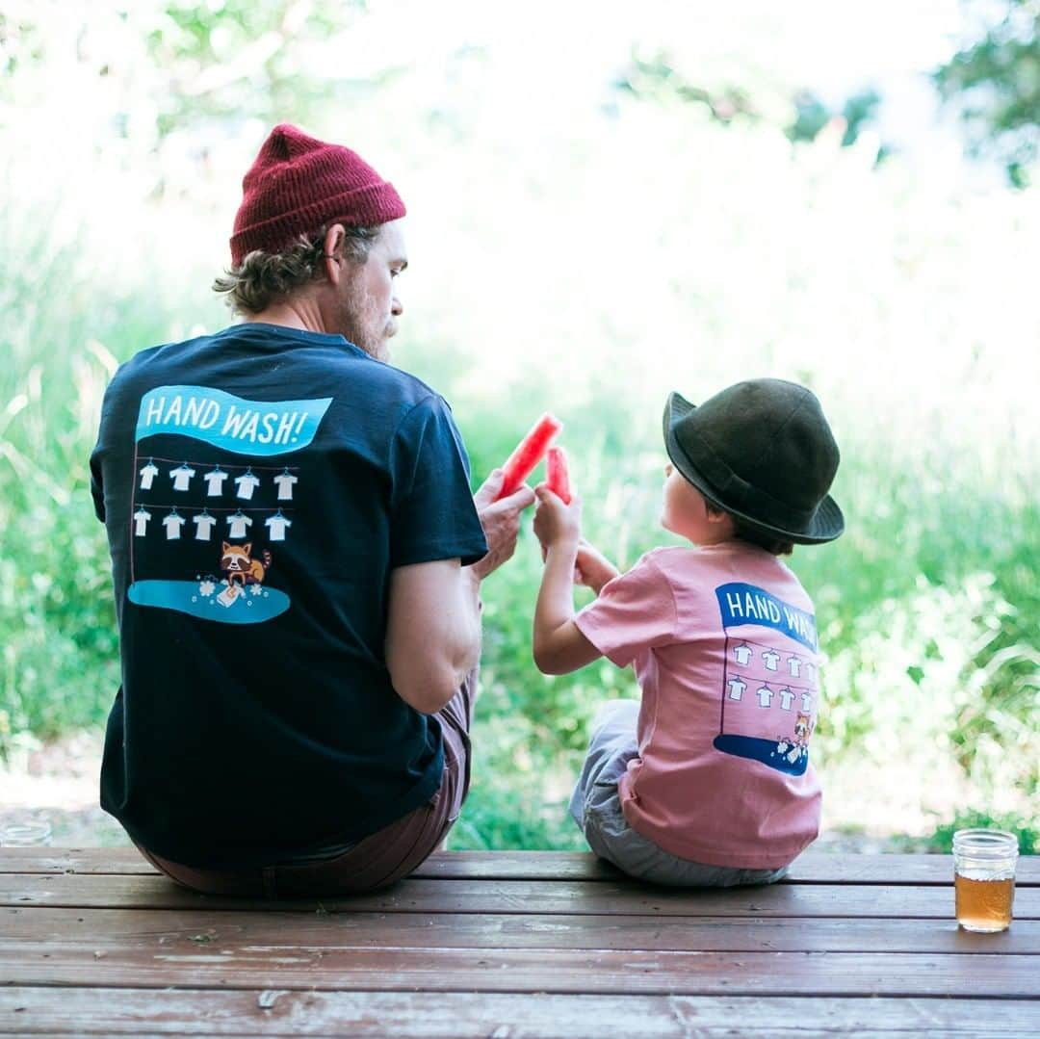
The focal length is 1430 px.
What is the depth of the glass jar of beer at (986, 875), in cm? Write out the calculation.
Endpoints: (985, 828), (985, 933)
Actual span ~ 16.1 cm
Span in the image = 933 - 828 = 105 px
Depth = focal length * actual span / span in the image = 1430 * 16.1 / 105 = 219.3 cm
